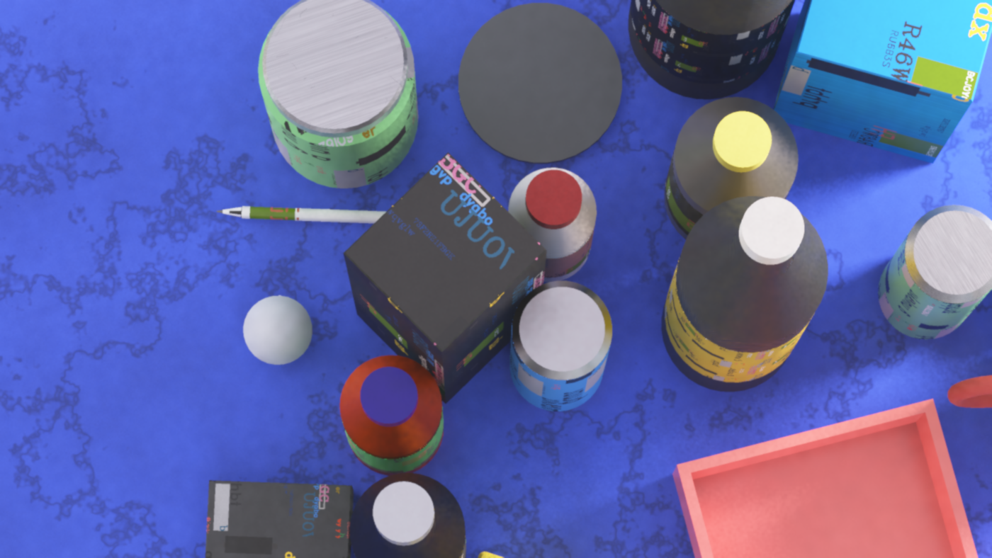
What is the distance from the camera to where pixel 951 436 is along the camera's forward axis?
1937 mm

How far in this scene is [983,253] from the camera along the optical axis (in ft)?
5.96

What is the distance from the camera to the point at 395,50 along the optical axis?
5.999ft

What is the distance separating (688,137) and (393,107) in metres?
0.16

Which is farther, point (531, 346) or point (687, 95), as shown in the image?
point (687, 95)

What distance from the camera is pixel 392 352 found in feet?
6.38

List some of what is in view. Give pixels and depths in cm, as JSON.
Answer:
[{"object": "bottle", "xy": [407, 520], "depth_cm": 169.6}]

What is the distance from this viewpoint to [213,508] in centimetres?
190.2

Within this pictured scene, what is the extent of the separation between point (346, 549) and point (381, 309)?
0.519 feet

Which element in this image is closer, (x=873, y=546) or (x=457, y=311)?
(x=457, y=311)

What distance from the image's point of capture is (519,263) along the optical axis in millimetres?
1750

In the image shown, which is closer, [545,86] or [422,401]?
[422,401]

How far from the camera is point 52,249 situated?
195.3 cm

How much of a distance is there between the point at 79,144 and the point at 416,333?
0.959 ft

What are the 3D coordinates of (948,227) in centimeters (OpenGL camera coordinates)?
(23.9, 2.7, -182.0)

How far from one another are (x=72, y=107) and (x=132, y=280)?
106 millimetres

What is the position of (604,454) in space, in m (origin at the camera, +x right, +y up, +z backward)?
(0.061, -0.099, -1.934)

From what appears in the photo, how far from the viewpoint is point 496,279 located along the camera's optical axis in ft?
5.74
